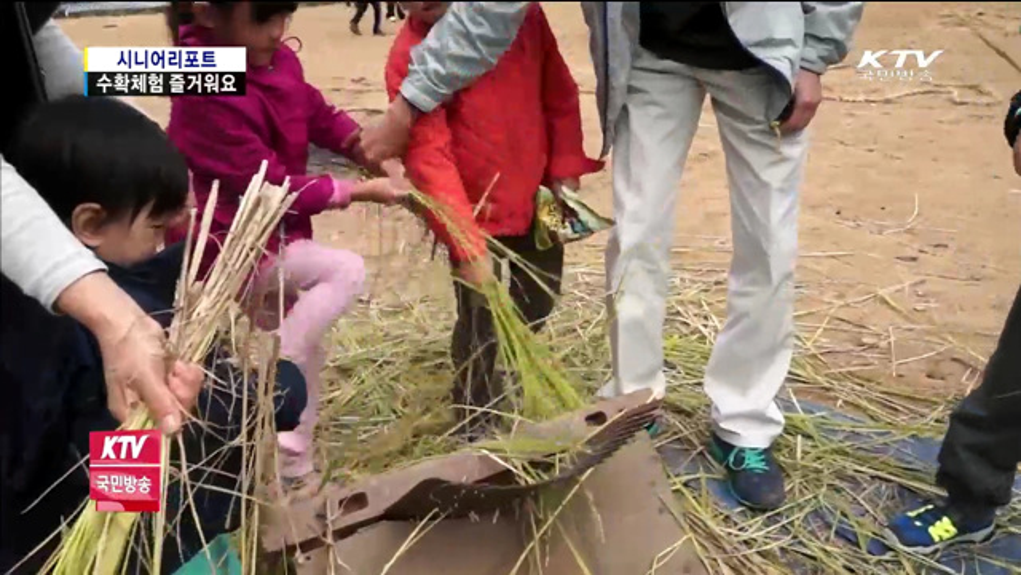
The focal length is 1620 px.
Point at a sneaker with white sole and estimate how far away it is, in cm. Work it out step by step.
Location: (938, 527)
Endpoints: (884, 534), (993, 523)
Size in pixels = sqrt((993 - 884)**2 + (534 - 523)**2) = 110 px
True size ~ 22.6 cm
Depth = focal length * true size / size in pixels = 1620 * 22.6 / 110 = 332.8 cm
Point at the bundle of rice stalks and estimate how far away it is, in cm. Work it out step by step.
Location: (514, 329)
Endpoints: (420, 192), (560, 414)
Size in pixels = sqrt((560 - 420)**2 + (414 - 192)**2) = 262 px
True size ~ 47.4 cm
Depth = focal length * true size / size in pixels = 1620 * 47.4 / 262 = 293.1 cm
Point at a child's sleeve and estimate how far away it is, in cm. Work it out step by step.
Location: (436, 170)
Endpoints: (394, 43), (469, 261)
Size in pixels = sqrt((469 - 394)**2 + (261 - 43)**2) = 231 px
True size ~ 41.1 cm
Depth = focal length * true size / size in pixels = 1620 * 41.1 / 231 = 288.2 cm
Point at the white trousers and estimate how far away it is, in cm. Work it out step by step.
Location: (752, 240)
Endpoints: (688, 67), (729, 441)
Size in pixels = sqrt((729 - 688)**2 + (441 - 67)**2) = 376 px
True size ~ 75.4 cm
Depth = focal length * true size / size in pixels = 1620 * 75.4 / 376 = 324.9 cm
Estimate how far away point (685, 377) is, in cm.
389.1
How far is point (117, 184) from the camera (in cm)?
245.6
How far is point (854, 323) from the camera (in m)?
4.34
